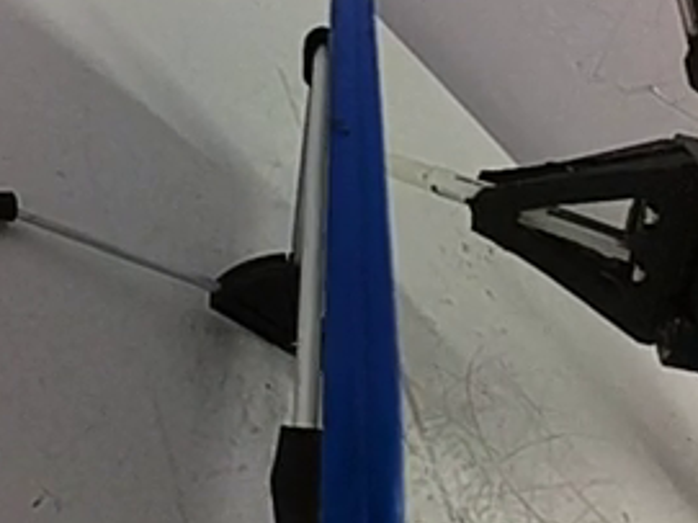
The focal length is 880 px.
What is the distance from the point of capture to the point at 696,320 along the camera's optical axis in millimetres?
278

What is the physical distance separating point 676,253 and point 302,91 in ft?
0.922

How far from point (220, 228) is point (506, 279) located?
8.21 inches

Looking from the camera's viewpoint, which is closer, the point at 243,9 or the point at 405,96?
the point at 243,9

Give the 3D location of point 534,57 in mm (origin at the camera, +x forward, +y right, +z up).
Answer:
(646, 141, 155)

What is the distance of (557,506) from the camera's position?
1.360ft

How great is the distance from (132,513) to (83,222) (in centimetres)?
12.2

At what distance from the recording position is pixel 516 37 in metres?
0.648

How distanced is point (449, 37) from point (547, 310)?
0.824ft

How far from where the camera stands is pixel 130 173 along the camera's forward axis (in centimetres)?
36.9

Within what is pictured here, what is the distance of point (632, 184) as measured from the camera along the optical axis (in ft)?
0.954

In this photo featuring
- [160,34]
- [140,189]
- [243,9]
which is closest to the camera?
[140,189]

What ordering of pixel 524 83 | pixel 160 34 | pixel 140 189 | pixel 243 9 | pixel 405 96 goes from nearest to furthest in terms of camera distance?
pixel 140 189
pixel 160 34
pixel 243 9
pixel 405 96
pixel 524 83

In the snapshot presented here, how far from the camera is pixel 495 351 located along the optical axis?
18.41 inches

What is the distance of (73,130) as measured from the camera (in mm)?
361

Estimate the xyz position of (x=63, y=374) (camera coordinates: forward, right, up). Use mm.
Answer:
(284, -96, -38)

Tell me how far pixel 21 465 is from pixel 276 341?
13.1cm

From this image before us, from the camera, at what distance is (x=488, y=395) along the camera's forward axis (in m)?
0.437

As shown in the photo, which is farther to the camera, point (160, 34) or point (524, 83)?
point (524, 83)

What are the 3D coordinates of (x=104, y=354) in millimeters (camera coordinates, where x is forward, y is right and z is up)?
(300, -86, -33)

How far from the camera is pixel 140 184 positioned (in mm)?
369

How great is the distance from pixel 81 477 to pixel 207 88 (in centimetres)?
24.3

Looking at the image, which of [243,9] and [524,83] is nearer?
[243,9]
